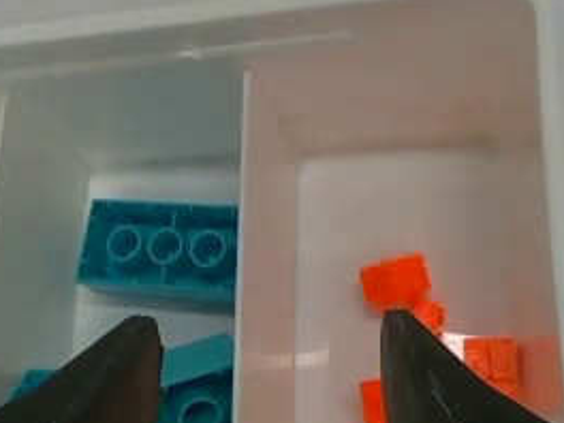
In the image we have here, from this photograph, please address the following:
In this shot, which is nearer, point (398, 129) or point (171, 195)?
point (398, 129)

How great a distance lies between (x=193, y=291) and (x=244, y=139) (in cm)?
6.2

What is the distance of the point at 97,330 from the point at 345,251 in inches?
3.81

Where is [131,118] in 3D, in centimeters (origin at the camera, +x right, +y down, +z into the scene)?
(-5.3, -3.3, 29.7)

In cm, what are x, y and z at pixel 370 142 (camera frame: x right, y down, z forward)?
(3.2, -2.5, 30.4)

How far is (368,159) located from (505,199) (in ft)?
0.17

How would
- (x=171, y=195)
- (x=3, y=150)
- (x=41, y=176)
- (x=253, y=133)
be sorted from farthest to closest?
(x=171, y=195) > (x=41, y=176) > (x=3, y=150) > (x=253, y=133)

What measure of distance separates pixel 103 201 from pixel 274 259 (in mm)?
72

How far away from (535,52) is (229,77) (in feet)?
0.32

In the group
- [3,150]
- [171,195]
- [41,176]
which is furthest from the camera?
[171,195]

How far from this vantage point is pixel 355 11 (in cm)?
23.5

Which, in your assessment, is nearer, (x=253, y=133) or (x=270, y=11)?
(x=270, y=11)

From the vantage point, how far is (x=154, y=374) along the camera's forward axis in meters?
0.14

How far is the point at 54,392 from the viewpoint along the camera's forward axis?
105 mm

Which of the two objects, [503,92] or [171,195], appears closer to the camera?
[503,92]

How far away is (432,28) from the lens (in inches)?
9.42

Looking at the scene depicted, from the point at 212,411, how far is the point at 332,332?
62mm

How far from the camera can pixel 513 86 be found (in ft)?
0.81

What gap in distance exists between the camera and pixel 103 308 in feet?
1.04

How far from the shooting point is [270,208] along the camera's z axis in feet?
0.90

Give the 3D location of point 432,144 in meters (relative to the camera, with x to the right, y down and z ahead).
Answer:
(0.054, -0.024, 0.303)

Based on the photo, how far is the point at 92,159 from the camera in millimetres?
331

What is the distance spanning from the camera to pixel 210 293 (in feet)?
0.94
